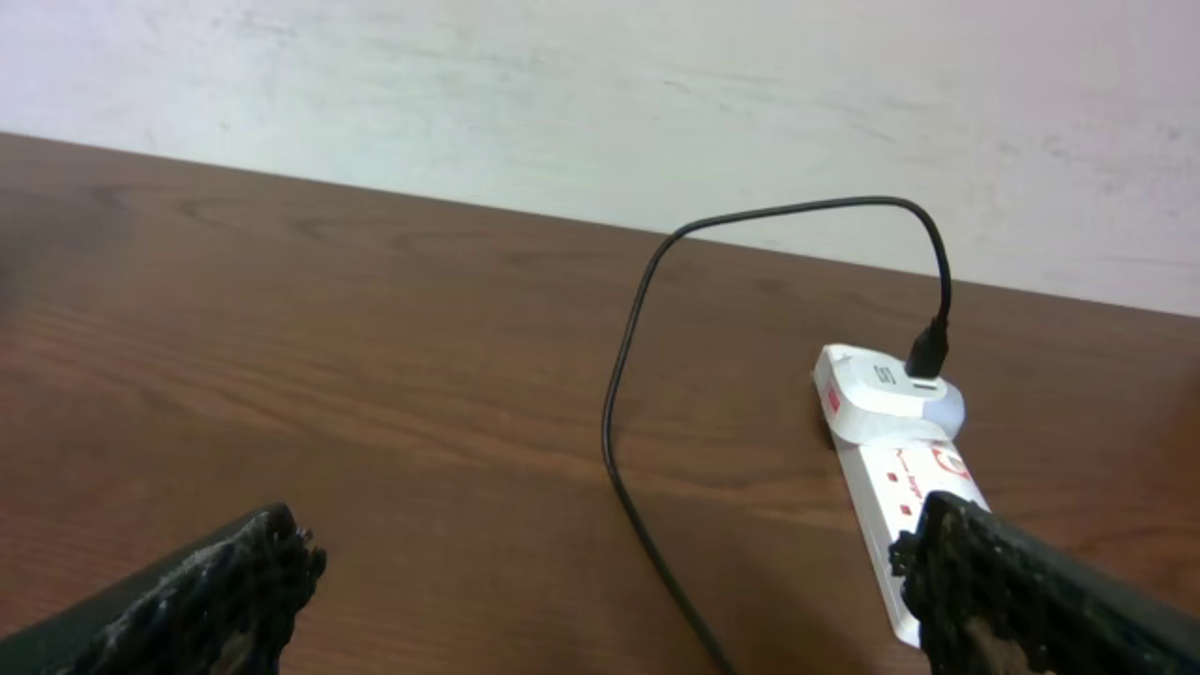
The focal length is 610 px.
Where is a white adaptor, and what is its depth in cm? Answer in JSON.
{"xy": [893, 413], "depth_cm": 33.4}
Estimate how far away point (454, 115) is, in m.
0.585
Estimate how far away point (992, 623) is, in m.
0.070
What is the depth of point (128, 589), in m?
0.069
